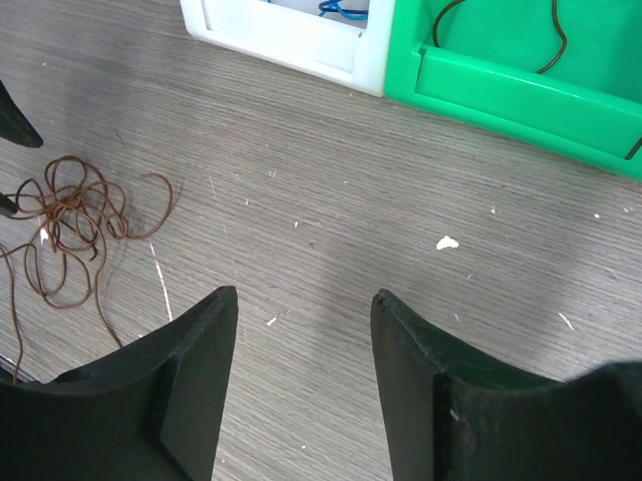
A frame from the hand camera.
camera depth of the bins located at x=532, y=94: 0.175 m
farther item, the spot at pixel x=444, y=361 vs the spot at pixel x=376, y=243: the spot at pixel x=376, y=243
viewer distance to the spot at pixel x=76, y=48: 0.309 m
distance from camera to the spot at pixel x=547, y=331: 0.206 m
farther of the spot at pixel x=213, y=186 and the spot at pixel x=504, y=314: the spot at pixel x=213, y=186
the spot at pixel x=76, y=48 / the bins located at x=532, y=94 distance: 0.304 m
